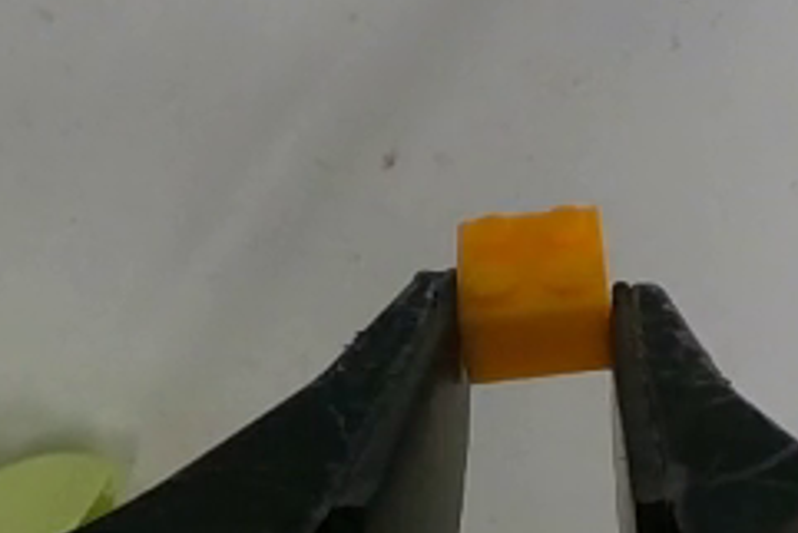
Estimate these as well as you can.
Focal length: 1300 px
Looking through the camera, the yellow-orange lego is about 135 mm away.
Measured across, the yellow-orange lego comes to 15 mm.
